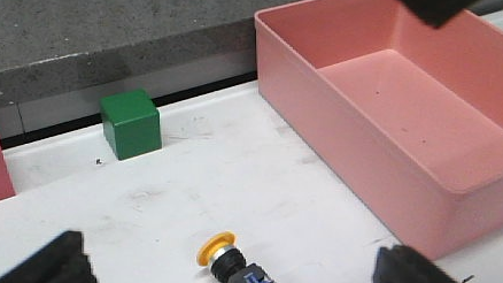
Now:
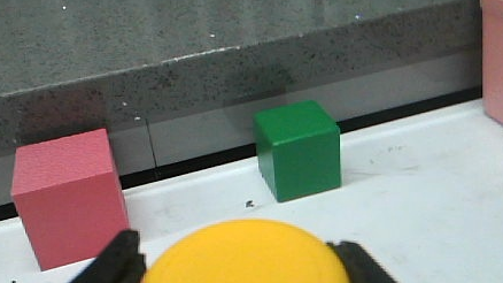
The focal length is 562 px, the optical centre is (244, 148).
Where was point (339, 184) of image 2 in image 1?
[160, 146]
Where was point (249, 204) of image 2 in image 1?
[98, 161]
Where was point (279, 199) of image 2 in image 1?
[119, 158]
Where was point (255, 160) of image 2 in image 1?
[101, 127]
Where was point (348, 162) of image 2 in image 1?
[167, 130]
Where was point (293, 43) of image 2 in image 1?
[127, 49]
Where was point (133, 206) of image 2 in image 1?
[12, 164]
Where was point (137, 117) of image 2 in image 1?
[11, 102]
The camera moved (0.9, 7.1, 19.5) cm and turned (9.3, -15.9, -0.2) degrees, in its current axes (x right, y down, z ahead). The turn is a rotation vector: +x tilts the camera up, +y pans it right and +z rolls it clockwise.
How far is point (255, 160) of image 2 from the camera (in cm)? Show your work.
Match in image 1: (101, 127)
Lens distortion: small
With the camera's turn undone = (101, 127) rotated by (-9.3, 15.9, 0.2) degrees = (260, 218)
Parallax in y = 218 - 160 = 58 px
Pixels from centre = 218 - 148 = 70 px
Depth = (focal length · move down - pixels from centre · move ahead) / parallax = (562 · 7.1 - 70 · 19.5) / 58 = (3990.2 - 1365) / 58 = 2625.2 / 58 = 45.3 cm
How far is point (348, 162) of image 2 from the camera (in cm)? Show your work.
Match in image 1: (167, 130)
Lens distortion: small
With the camera's turn undone = (167, 130) rotated by (-9.3, 15.9, 0.2) degrees = (324, 222)
Parallax in y = 222 - 162 = 60 px
Pixels from centre = 222 - 148 = 74 px
Depth = (focal length · move down - pixels from centre · move ahead) / parallax = (562 · 7.1 - 74 · 19.5) / 60 = (3990.2 - 1443) / 60 = 2547.2 / 60 = 42.5 cm
